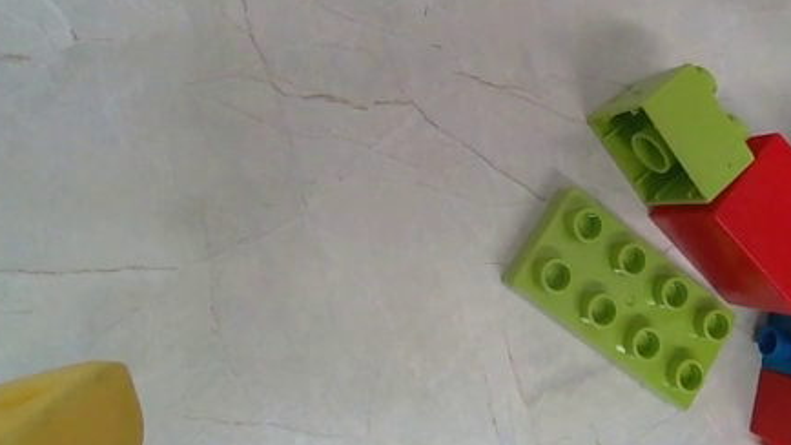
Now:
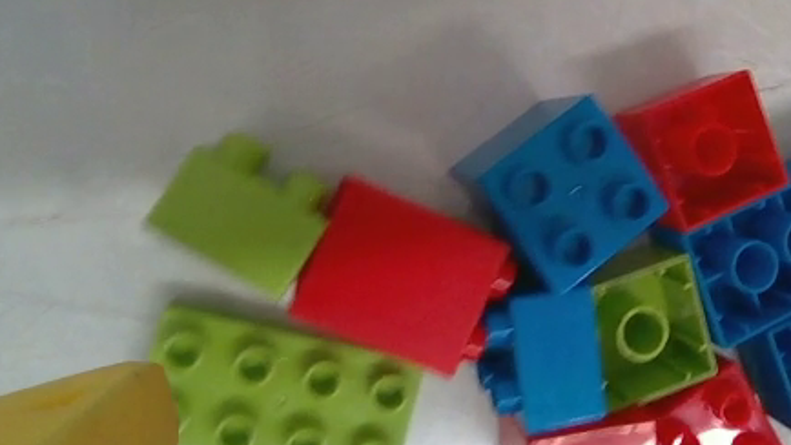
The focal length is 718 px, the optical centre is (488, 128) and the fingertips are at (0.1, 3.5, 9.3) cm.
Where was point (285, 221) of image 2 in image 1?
[731, 142]
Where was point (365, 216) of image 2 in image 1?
[779, 165]
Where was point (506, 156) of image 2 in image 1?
out of view
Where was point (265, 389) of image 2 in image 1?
[625, 285]
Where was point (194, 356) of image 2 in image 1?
[595, 233]
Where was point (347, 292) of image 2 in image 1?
[754, 215]
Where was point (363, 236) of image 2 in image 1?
[775, 179]
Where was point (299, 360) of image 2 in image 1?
[655, 272]
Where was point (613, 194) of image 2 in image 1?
out of view
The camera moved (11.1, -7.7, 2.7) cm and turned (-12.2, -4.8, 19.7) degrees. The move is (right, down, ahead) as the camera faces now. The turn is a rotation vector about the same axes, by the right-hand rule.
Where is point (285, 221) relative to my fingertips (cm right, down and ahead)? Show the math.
Match in image 1: (731, 142)
Lens distortion: small
Corrected for the turn = (731, 142) rotated by (12.2, 4.8, -19.7) degrees = (771, -112)
Disparity in x = 771 - 285 = 486 px
Pixels from centre = 771 - 488 = 283 px
Depth = (focal length * move right - pixels from centre * move ahead) / disparity = (718 * 11.1 - 283 * 2.7) / 486 = (7969.8 - 764.1) / 486 = 7205.7 / 486 = 14.8 cm
Right of the camera = (x - centre x) * depth / focal length = (285 - 488) * 14.8 / 718 = -4.2 cm
Down from the camera = (y - centre y) * depth / focal length = (221 - 128) * 14.8 / 718 = 1.9 cm
From the fingertips = (right, down, depth) - fingertips = (-4.2, 1.9, 14.8) - (0.1, 3.5, 9.3) = (-4.3, -1.6, 5.5) cm
If I closed now, would that point be between the fingertips? no
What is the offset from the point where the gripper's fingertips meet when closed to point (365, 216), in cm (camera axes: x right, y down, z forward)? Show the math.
Match in image 1: (779, 165)
Lens distortion: small
Corrected for the turn = (779, 165) rotated by (12.2, 4.8, -19.7) degrees = (828, -106)
Disparity in x = 828 - 365 = 463 px
Pixels from centre = 828 - 488 = 340 px
Depth = (focal length * move right - pixels from centre * move ahead) / disparity = (718 * 11.1 - 340 * 2.7) / 463 = (7969.8 - 918) / 463 = 7051.8 / 463 = 15.2 cm
Right of the camera = (x - centre x) * depth / focal length = (365 - 488) * 15.2 / 718 = -2.6 cm
Down from the camera = (y - centre y) * depth / focal length = (216 - 128) * 15.2 / 718 = 1.9 cm
From the fingertips = (right, down, depth) - fingertips = (-2.6, 1.9, 15.2) - (0.1, 3.5, 9.3) = (-2.7, -1.6, 5.9) cm
If I closed now, would that point be between the fingertips? no
